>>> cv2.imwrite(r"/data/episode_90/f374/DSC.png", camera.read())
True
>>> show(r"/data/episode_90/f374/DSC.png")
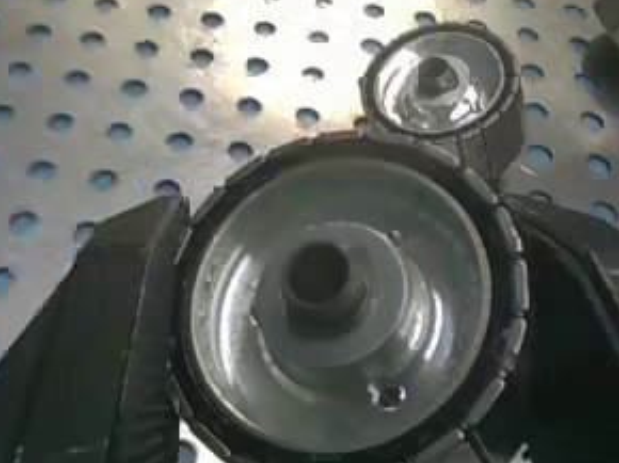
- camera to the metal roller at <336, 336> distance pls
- 9.2 cm
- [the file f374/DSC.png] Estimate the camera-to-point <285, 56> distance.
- 22.4 cm
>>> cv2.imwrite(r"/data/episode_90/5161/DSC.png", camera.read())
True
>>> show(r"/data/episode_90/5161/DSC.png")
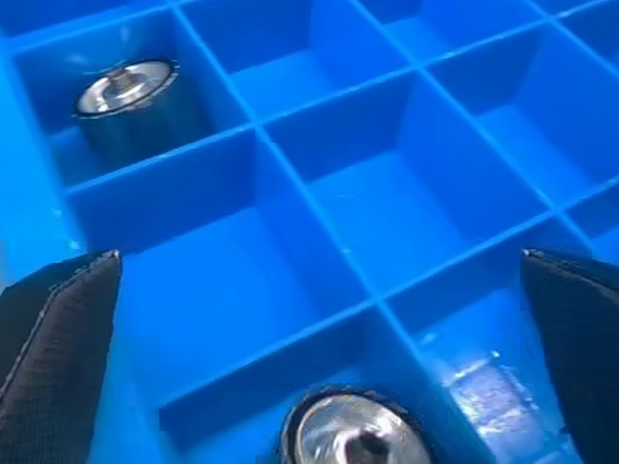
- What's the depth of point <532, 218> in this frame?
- 14.4 cm
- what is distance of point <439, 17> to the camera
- 22.1 cm
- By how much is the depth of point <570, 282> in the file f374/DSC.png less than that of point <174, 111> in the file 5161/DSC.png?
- 8.4 cm
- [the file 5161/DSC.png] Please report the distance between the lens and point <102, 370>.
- 8.6 cm
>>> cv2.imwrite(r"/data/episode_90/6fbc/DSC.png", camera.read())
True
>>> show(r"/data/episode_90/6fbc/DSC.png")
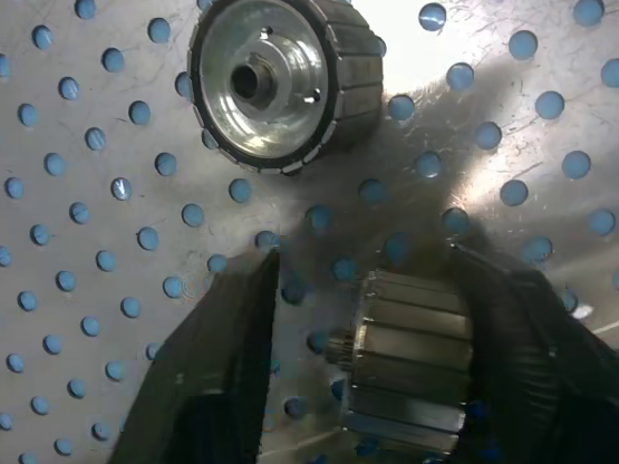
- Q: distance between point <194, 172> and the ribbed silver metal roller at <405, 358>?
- 7.0 cm
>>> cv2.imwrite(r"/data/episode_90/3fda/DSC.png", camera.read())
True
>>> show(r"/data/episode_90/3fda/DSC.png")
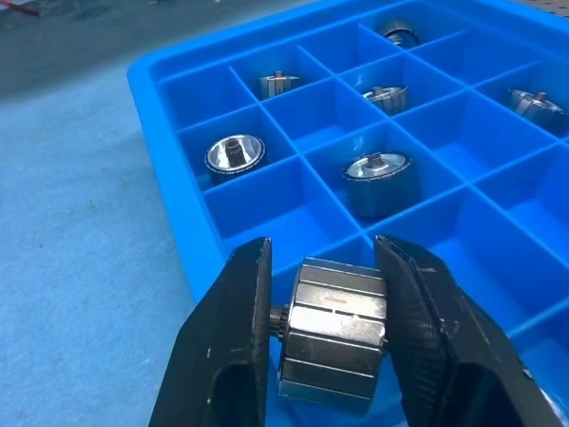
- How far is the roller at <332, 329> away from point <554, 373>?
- 10.1 cm
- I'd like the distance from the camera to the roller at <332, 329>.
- 8.2 cm
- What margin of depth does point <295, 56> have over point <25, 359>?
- 8.2 cm
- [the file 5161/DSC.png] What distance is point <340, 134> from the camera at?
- 17.3 cm
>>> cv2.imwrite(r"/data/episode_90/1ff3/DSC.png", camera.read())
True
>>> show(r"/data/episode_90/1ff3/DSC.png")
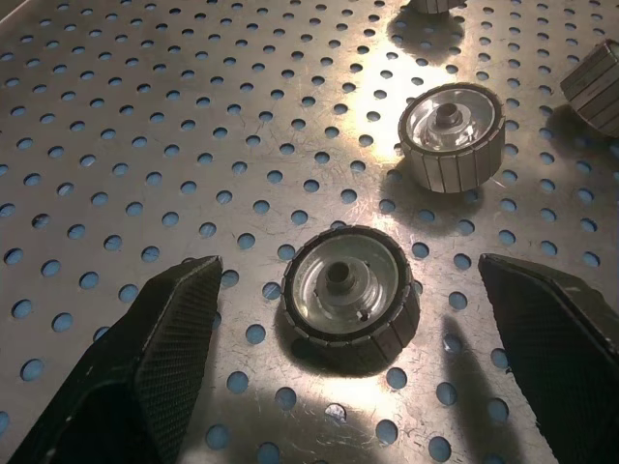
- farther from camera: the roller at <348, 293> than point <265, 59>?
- no
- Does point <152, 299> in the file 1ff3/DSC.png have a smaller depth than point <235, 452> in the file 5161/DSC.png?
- yes
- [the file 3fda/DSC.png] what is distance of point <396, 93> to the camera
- 23.0 cm
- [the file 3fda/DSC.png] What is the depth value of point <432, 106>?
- 19.9 cm
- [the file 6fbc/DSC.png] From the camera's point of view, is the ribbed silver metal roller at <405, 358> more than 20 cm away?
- no
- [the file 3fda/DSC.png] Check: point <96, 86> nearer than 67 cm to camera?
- yes
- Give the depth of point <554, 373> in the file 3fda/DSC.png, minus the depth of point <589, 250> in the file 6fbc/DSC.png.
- 2.7 cm
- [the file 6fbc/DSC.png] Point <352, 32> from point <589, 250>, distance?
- 7.4 cm
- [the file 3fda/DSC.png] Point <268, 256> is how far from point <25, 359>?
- 16.3 cm
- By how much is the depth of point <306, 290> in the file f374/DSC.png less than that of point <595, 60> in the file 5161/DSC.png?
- 8.6 cm
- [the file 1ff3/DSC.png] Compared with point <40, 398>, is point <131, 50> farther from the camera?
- yes
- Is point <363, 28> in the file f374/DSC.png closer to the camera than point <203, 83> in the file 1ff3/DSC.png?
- no
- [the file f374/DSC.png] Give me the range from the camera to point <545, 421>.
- 8.9 cm
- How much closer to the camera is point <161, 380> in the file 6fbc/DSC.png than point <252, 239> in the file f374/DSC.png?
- 3.6 cm
